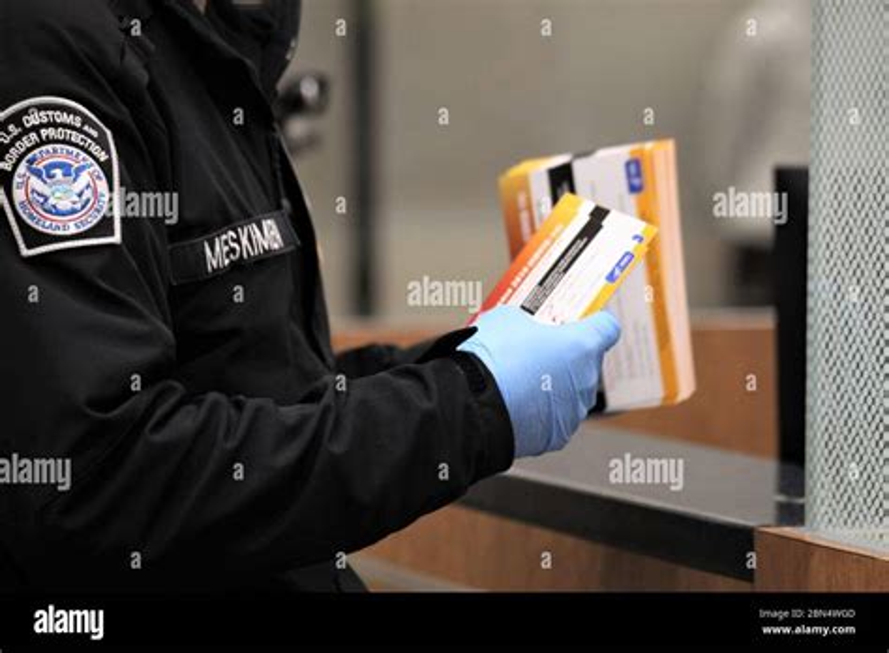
Width-wise, the blue nitrile glove comes in at 0.10 metres.
The camera depth at the blue nitrile glove is 1.79 metres.
